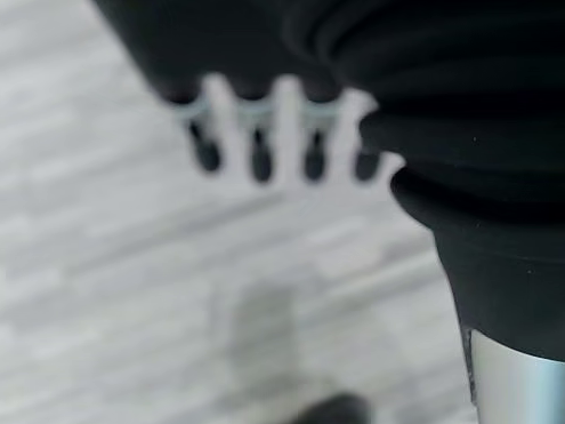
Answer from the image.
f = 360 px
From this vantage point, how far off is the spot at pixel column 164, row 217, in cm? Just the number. 58.4
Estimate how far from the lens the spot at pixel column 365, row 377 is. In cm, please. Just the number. 52.4
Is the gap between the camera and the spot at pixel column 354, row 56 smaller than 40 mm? no
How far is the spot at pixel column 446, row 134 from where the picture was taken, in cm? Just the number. 7.3
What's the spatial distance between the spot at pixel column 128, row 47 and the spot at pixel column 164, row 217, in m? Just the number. 0.448
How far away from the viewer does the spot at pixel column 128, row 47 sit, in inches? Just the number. 6.3
